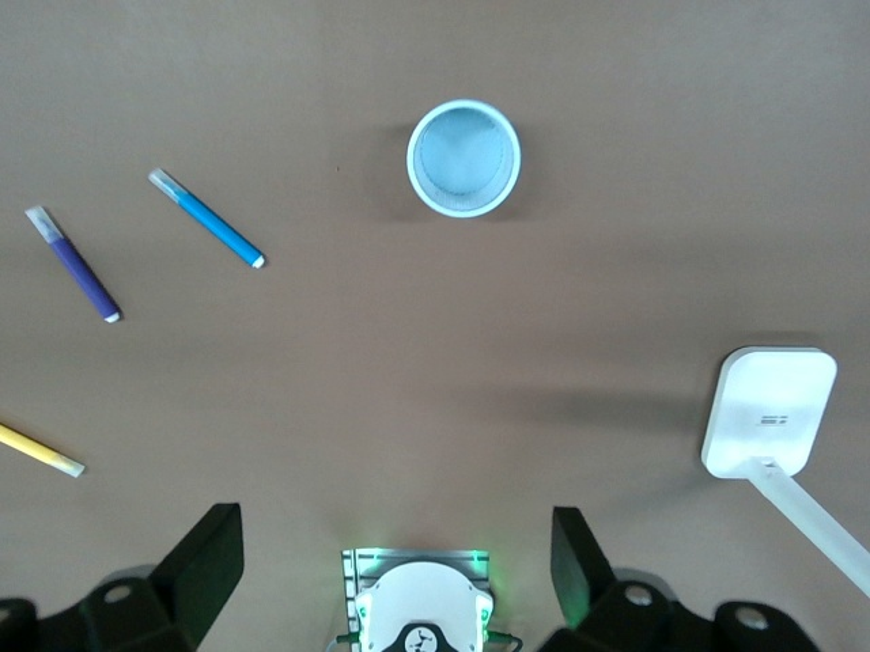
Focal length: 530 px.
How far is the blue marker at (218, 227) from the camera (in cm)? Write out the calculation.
Actual size ≈ 13.8 cm
Endpoints: (151, 171), (262, 264)
Size in pixels = √((262 − 151)² + (264 − 171)²) = 145 px
Depth = focal length × actual size ÷ size in pixels = 530 × 13.8 ÷ 145 = 50.4 cm
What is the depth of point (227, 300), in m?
0.566
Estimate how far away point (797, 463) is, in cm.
60.8
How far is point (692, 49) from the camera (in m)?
0.468
